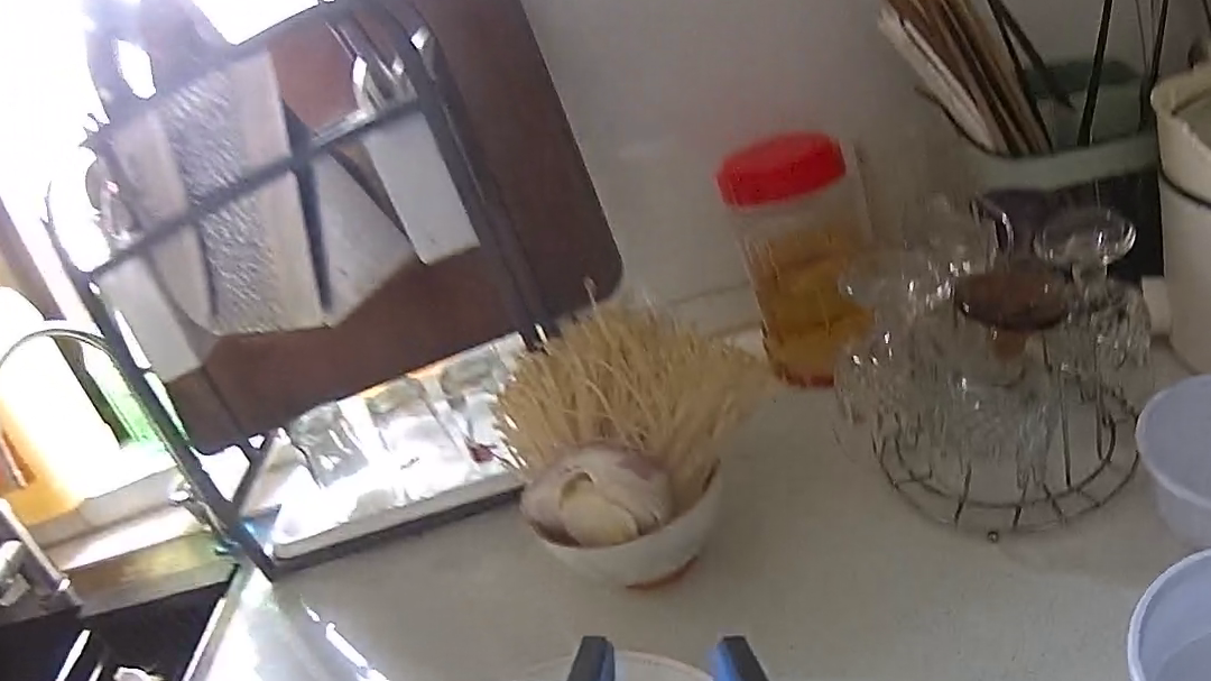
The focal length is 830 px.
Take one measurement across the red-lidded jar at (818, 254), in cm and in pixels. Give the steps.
Actual size ≈ 8.8 cm
Endpoints: (750, 275), (866, 241)
Size in pixels = √((866 - 750)² + (275 - 241)²) = 121 px
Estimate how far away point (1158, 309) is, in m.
0.486
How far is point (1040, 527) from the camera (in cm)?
42.5
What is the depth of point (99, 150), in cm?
42.8
